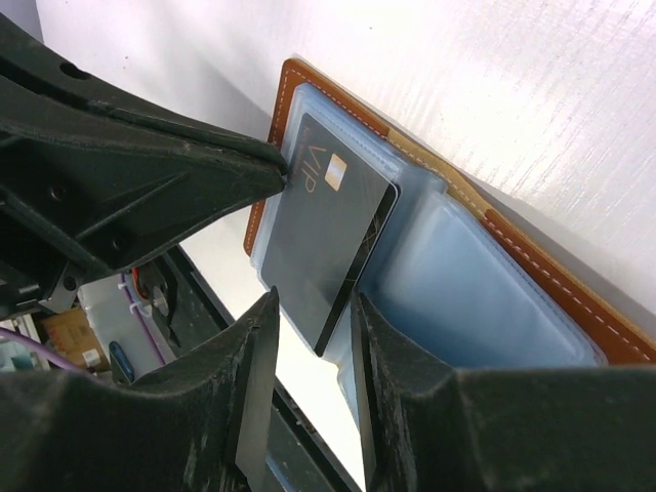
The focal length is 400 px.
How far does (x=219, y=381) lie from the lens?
0.236ft

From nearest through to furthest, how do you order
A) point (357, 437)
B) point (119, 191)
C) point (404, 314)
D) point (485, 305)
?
point (485, 305)
point (404, 314)
point (119, 191)
point (357, 437)

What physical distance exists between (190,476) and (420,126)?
0.354 feet

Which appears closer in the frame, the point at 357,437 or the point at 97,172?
the point at 97,172

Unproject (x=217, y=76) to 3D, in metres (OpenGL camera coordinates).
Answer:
(-0.057, 0.087, -0.202)

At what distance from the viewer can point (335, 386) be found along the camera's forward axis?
0.677 feet

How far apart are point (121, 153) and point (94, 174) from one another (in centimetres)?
1.7

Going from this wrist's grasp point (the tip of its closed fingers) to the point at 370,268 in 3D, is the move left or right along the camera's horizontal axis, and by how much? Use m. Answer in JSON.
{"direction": "right", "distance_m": 0.019}

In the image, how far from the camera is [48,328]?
2155 millimetres

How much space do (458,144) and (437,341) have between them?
0.059 meters

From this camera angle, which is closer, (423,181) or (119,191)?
(423,181)

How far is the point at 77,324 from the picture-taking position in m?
2.208

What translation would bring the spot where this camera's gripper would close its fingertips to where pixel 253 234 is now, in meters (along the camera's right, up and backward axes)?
(-0.034, 0.027, -0.061)

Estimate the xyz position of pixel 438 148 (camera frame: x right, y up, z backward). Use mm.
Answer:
(32, 30, -121)

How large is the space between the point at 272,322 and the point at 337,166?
0.056m

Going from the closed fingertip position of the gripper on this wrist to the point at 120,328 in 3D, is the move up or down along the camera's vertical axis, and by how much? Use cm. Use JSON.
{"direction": "down", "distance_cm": 10.4}

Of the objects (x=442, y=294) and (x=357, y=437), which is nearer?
(x=442, y=294)

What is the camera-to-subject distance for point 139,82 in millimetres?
280

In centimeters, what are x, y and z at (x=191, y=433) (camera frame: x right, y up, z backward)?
(-1.9, -2.5, -5.4)

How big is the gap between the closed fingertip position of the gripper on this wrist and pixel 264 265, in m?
0.052

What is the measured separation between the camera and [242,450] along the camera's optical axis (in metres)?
0.083

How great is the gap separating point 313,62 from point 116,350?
66.8 cm

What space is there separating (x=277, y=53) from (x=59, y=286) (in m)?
0.125

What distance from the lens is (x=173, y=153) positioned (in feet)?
0.464

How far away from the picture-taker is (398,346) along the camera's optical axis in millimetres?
92

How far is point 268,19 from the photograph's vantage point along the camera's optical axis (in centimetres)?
16.2

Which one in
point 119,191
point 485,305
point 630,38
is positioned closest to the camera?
point 630,38
